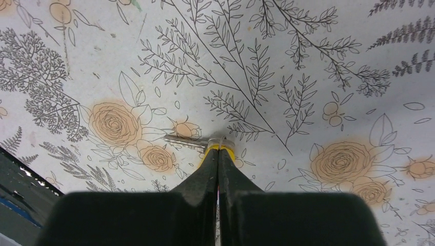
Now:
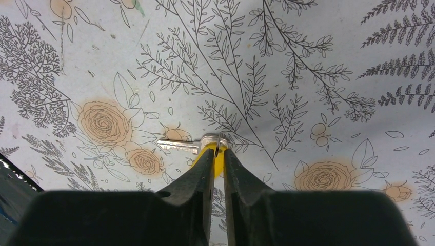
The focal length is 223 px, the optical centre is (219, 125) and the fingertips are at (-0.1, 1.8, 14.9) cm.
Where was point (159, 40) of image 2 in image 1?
[158, 34]
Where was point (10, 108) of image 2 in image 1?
[25, 117]
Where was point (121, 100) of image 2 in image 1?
[128, 99]
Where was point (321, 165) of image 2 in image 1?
[337, 146]
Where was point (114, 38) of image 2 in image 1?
[114, 37]
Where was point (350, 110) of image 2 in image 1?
[362, 85]
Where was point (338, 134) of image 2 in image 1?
[352, 111]
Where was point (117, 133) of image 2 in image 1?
[127, 132]
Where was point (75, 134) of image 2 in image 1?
[87, 137]
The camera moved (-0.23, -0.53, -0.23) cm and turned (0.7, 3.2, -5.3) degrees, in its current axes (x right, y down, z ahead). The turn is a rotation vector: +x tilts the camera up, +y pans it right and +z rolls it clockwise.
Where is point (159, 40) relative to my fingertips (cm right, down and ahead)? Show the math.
In image 1: (158, 34)
Lens distortion: small
Without the rotation = (158, 34) rotated by (-0.7, -3.2, 5.3) degrees = (153, 30)
Shift in y = 30 − 40 = -10 px
Pixels from centre = 30 − 125 = -95 px
Depth = (focal length × move down − pixels from centre × move ahead) / shift = (223 × (-0.53) − (-95) × (-0.23)) / (-10) = (-118.19 − 21.85) / (-10) = -140.04 / (-10) = 14.0 cm
Right of the camera = (x − centre x) × depth / focal length = (159 − 219) × 14.0 / 223 = -3.8 cm
Down from the camera = (y − centre y) × depth / focal length = (40 − 125) × 14.0 / 223 = -5.3 cm
Offset = (right, down, depth) − fingertips = (-3.8, -5.3, 14.0) − (-0.1, 1.8, 14.9) = (-3.7, -7.1, -0.9) cm
Is that point where the fingertips would close? no
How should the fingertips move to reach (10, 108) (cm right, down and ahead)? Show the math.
In image 1: (25, 117)
Lens distortion: small
Without the rotation = (25, 117) rotated by (-0.7, -3.2, 5.3) degrees = (4, 100)
Shift in y = 100 − 108 = -8 px, too small to triangulate
Depth by eye ≈ 16.6 cm
Right of the camera ≈ -15.8 cm
Down from the camera ≈ -1.3 cm
Offset = (right, down, depth) − fingertips = (-15.8, -1.3, 16.6) − (-0.1, 1.8, 14.9) = (-15.7, -3.1, 1.7) cm
Is that point where the fingertips would close? no
